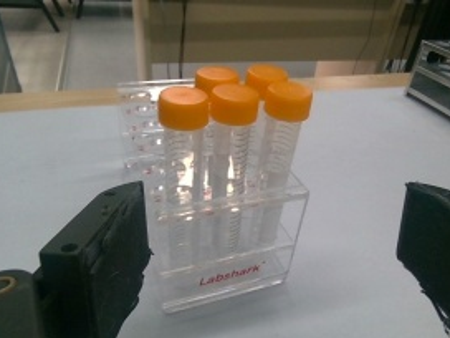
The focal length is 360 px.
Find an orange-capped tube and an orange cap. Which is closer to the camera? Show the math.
Orange-capped tube: pixel (214, 77), depth ≈ 16.3 cm
Orange cap: pixel (184, 113), depth ≈ 14.1 cm
Depths: 14.1 < 16.3
Answer: orange cap
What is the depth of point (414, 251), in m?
0.09
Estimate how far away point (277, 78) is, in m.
0.17
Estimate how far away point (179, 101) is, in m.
0.14
